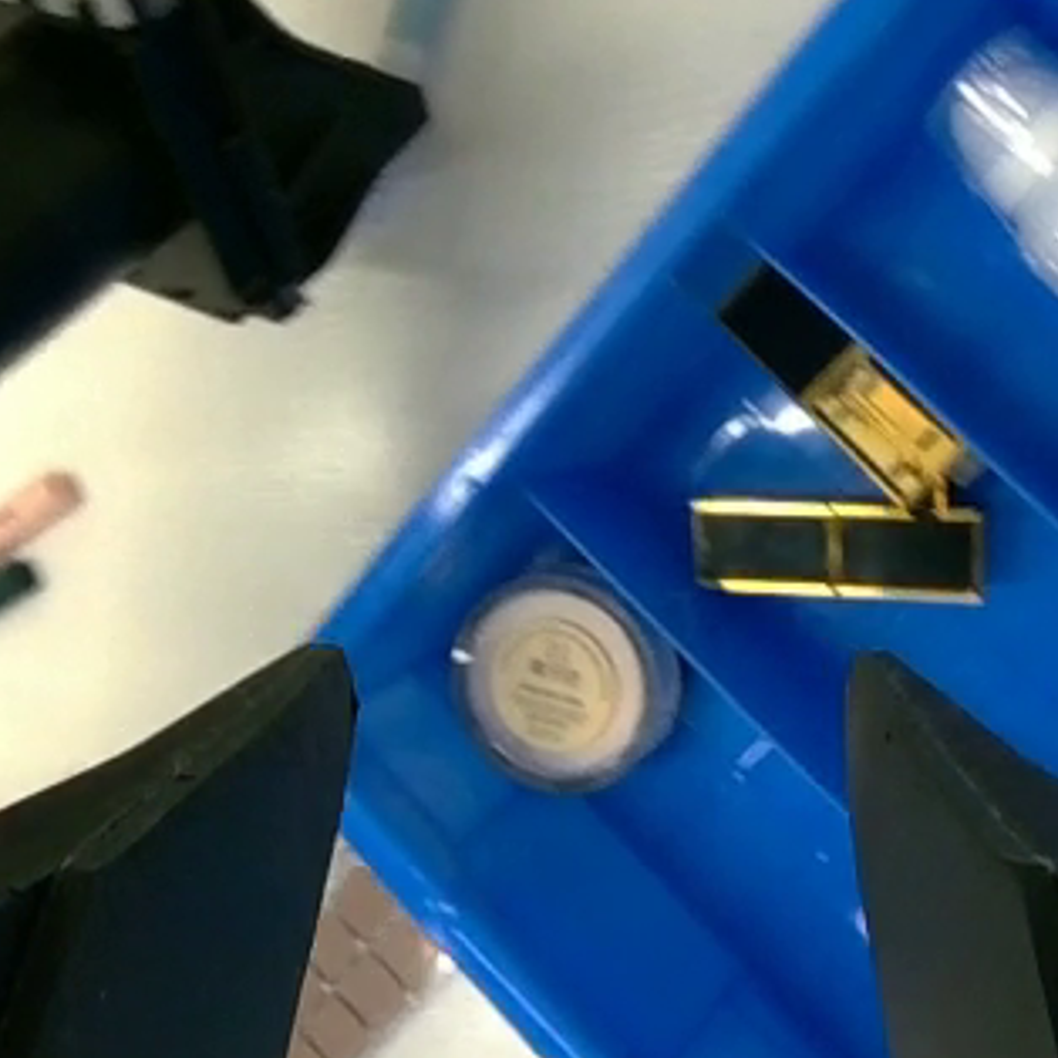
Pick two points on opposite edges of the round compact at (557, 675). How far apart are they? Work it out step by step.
Physical span ≈ 5.9 cm
Edge pixels: (493, 600), (633, 763)
Span in pixels = √((633 - 493)² + (763 - 600)²) = 215 px
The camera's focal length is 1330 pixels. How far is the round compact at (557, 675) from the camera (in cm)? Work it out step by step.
Distance = focal length · physical span / span in pixels = 1330 · 5.9 / 215 = 36.5 cm
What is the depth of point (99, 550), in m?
0.448
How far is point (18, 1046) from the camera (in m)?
0.073
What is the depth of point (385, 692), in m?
0.356
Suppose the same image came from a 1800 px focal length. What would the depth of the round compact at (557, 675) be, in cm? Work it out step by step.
Distance = focal length · physical span / span in pixels = 1800 · 5.9 / 215 = 49.4 cm
